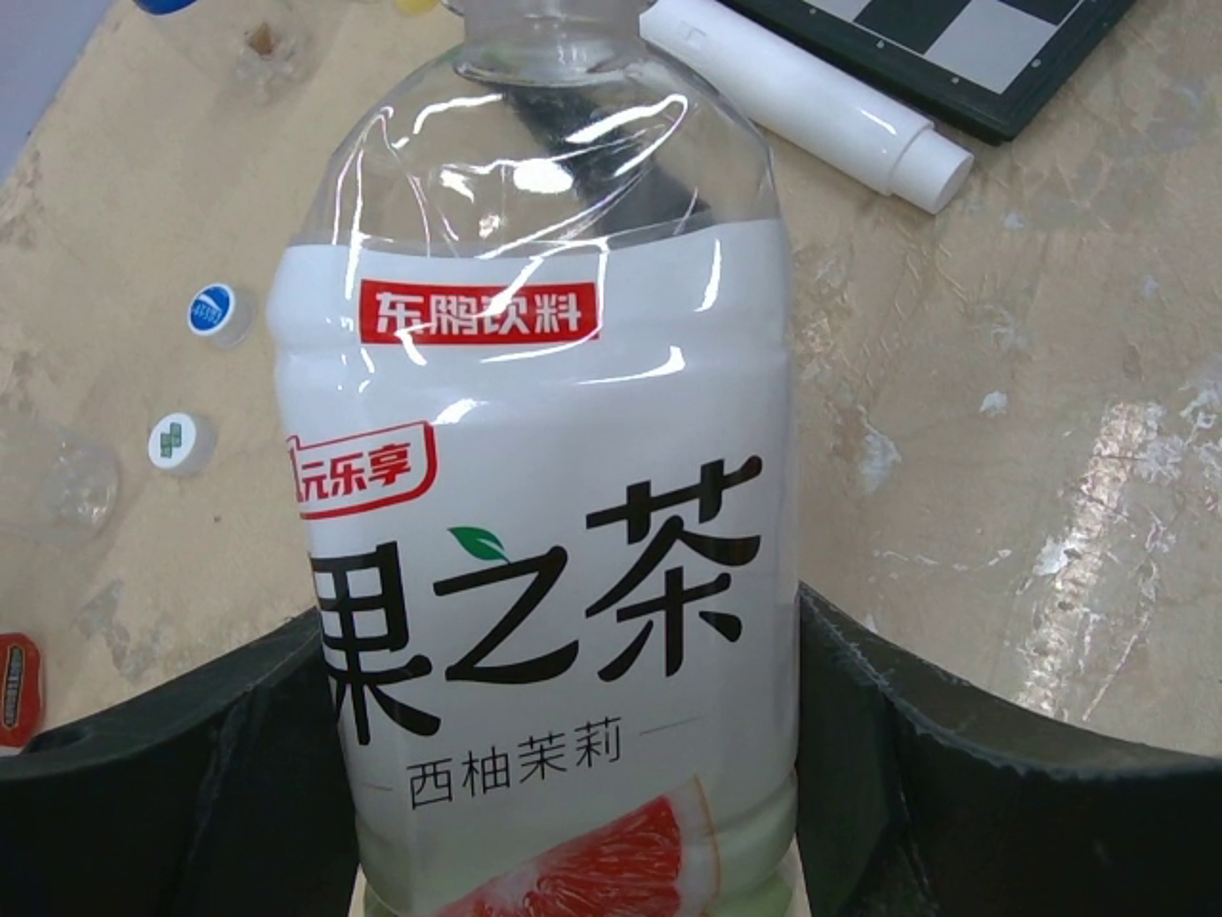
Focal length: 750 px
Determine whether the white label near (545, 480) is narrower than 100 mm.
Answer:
yes
